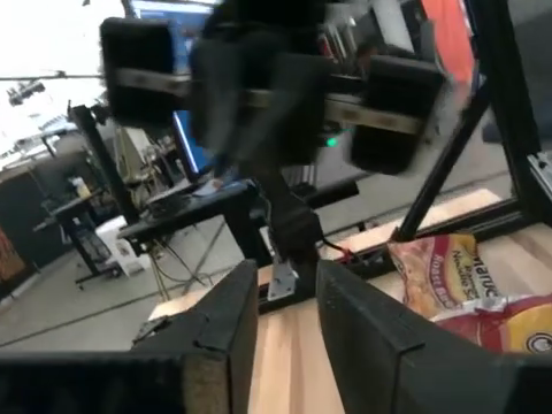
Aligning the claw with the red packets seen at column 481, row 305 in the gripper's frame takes 0.17 m right and 0.12 m down.
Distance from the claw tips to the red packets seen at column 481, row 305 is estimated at 0.26 m.
